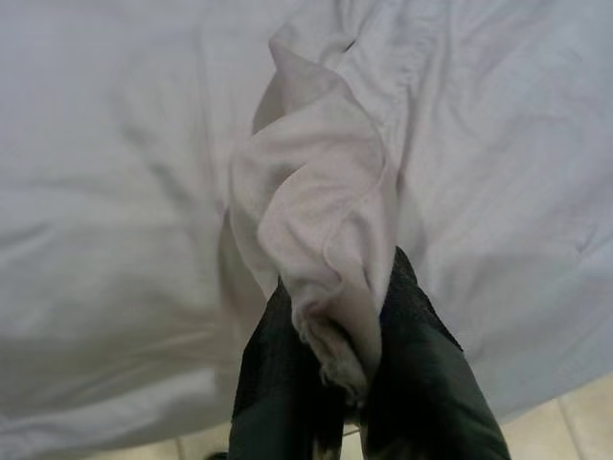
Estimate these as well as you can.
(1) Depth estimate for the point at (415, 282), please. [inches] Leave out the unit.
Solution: 2.7
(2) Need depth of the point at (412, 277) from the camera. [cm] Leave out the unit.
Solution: 7.0
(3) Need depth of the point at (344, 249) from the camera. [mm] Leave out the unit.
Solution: 61
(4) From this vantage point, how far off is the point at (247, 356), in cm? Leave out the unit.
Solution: 6.4
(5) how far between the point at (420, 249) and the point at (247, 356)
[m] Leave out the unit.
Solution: 0.071
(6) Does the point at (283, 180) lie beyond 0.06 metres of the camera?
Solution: yes
